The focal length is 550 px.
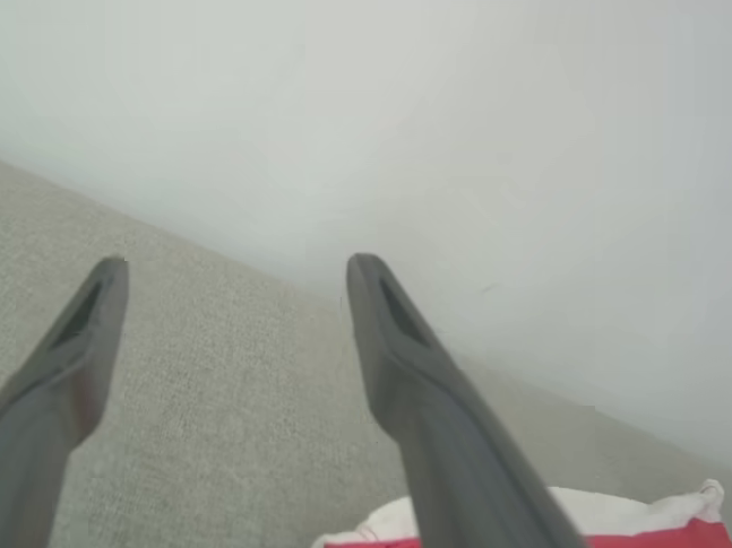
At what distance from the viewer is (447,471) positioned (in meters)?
0.075

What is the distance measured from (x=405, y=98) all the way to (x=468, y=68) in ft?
0.184

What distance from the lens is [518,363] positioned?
0.647 m

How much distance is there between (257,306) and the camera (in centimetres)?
35.3

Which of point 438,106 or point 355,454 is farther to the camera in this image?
point 438,106

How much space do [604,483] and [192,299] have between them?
29.0 centimetres

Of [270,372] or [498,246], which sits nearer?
[270,372]

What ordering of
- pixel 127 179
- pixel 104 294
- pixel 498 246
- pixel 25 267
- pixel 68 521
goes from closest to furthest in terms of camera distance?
pixel 104 294 < pixel 68 521 < pixel 25 267 < pixel 127 179 < pixel 498 246

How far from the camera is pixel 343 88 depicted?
487 millimetres

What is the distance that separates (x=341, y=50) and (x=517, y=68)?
5.83 inches

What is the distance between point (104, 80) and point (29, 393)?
47.1cm

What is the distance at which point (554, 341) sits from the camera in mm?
637

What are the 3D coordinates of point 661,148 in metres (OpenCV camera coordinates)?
(0.253, -0.111, 0.545)

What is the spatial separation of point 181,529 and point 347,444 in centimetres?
10.4

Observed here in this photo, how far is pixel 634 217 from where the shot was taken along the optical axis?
0.576 meters

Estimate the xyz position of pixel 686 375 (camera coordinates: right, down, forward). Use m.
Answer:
(0.332, 0.108, 0.672)

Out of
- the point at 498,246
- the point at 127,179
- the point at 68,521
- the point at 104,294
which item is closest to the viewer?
the point at 104,294

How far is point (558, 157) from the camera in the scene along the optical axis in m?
0.539

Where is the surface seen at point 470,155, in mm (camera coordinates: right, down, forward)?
(90, -108, 529)

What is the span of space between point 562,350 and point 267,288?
0.379 m

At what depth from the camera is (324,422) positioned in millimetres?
287

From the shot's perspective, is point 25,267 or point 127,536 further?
point 25,267

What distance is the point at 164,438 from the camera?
225mm
